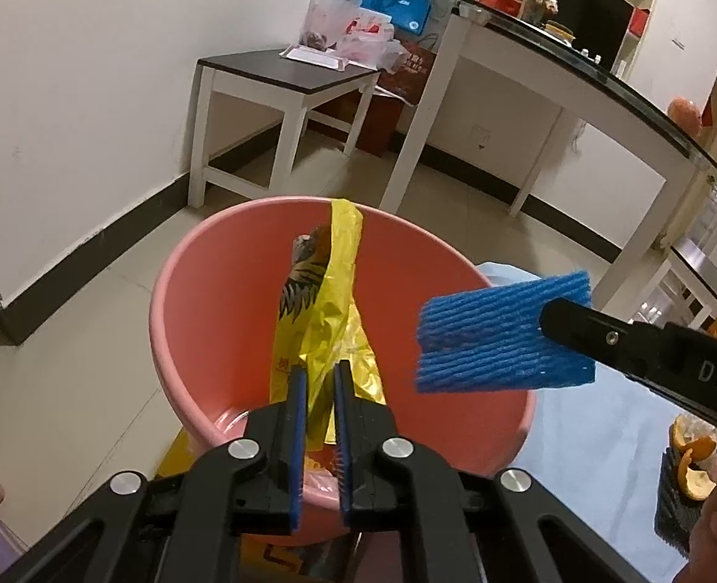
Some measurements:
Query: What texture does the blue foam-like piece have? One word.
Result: Ridged
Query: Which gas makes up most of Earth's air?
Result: Nitrogen
Query: The pale blue cloth located at (x=623, y=464) or the point located at (x=340, y=289), which one's closer? Tell me briefly.
Result: Closer: the point located at (x=340, y=289)
Query: Where along the depth axis is the spot at pixel (x=338, y=9), counting from the camera? Round it. Tell me briefly.
Result: Roughly 126 cm from the viewpoint.
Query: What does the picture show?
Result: A gripper holds a crinkled yellow wrapper over a pink bin in a tiled room, with a stool and a table behind it.
Query: Is the pink basin located at (x=193, y=314) more distant from the camera than 30 cm?
Result: no
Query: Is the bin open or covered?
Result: Open, with no lid
